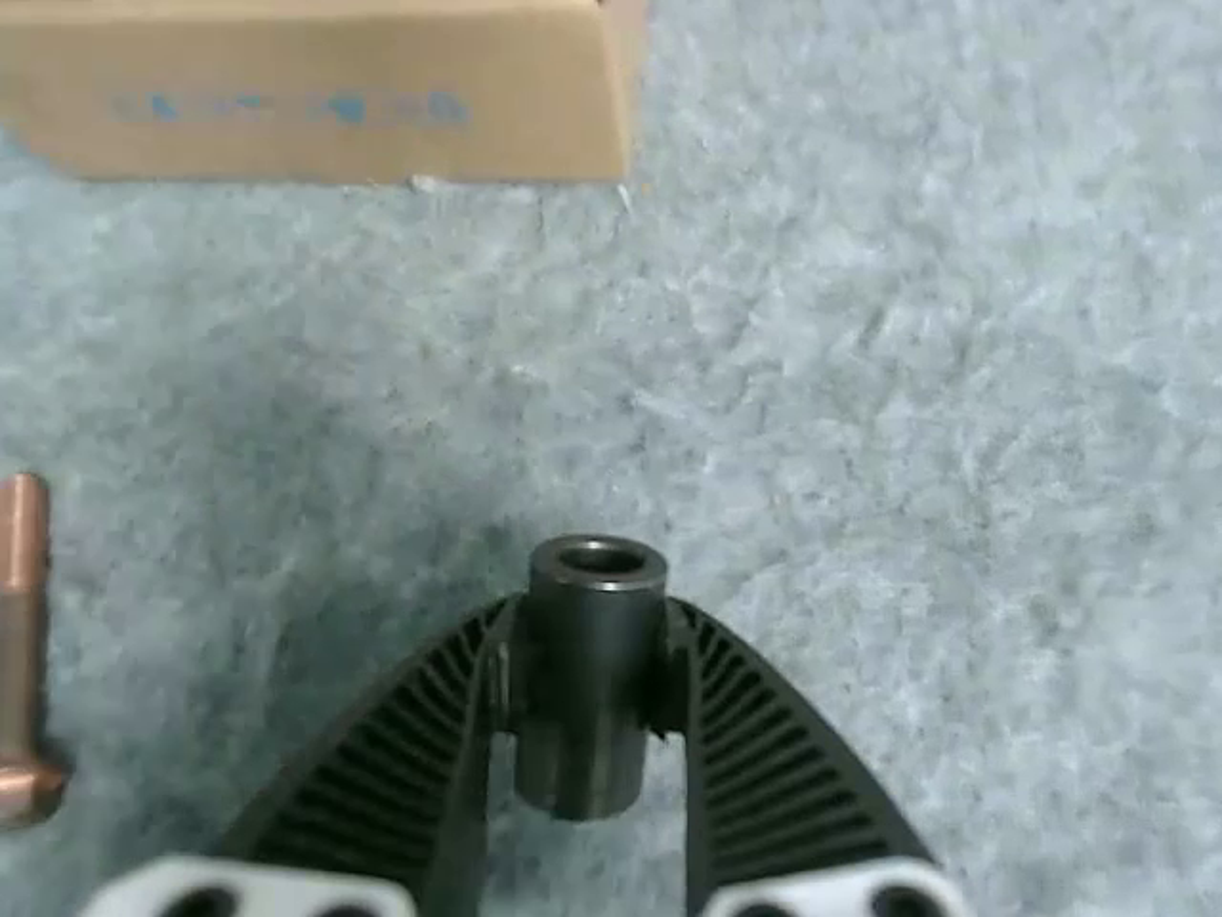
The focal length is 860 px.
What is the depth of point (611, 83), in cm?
17.9
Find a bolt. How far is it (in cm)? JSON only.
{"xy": [21, 652], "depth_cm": 17.4}
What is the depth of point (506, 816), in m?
0.158
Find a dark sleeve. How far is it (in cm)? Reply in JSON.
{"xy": [594, 709], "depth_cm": 11.9}
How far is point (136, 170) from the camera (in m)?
0.222
